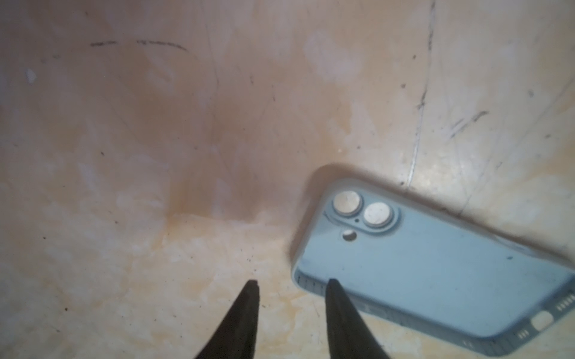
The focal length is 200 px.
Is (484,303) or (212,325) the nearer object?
(484,303)

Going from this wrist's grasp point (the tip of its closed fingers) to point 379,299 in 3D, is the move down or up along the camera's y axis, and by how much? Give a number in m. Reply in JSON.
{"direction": "down", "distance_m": 0.025}

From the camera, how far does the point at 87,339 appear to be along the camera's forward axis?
0.196 meters

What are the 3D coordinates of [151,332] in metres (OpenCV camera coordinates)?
(-0.124, 0.129, 0.179)

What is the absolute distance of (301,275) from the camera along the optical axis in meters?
0.133

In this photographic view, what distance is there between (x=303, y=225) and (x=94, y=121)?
0.126 meters

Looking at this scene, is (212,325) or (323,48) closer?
(323,48)

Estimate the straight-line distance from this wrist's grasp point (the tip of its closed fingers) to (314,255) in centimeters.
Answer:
3.6

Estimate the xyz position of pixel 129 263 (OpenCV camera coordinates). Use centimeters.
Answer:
(-12.0, 5.9, 14.8)

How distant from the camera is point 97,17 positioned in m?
0.089

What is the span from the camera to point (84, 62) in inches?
3.83

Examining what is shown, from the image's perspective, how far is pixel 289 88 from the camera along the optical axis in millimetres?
92

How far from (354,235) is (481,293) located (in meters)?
0.086

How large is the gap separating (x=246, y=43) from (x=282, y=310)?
0.159 meters

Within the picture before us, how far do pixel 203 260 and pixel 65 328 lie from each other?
0.183 meters

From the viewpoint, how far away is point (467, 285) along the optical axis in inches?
4.78

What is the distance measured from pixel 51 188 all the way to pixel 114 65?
95mm

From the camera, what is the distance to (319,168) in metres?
0.104

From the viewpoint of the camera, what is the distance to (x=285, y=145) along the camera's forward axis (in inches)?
4.01

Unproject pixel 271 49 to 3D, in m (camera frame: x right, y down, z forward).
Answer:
(-0.009, -0.051, 0.087)

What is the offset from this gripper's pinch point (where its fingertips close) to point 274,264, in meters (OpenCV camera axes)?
(-0.011, 0.002, 0.039)

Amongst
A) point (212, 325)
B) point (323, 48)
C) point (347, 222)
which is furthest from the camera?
point (212, 325)

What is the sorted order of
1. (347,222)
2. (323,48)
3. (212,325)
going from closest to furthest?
(323,48), (347,222), (212,325)

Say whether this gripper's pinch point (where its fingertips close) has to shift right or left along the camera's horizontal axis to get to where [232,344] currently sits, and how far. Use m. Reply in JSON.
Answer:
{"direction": "left", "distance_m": 0.017}

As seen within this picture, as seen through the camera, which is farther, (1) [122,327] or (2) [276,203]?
(1) [122,327]

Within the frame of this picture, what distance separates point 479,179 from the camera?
98 millimetres

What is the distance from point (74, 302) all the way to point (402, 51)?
293 mm
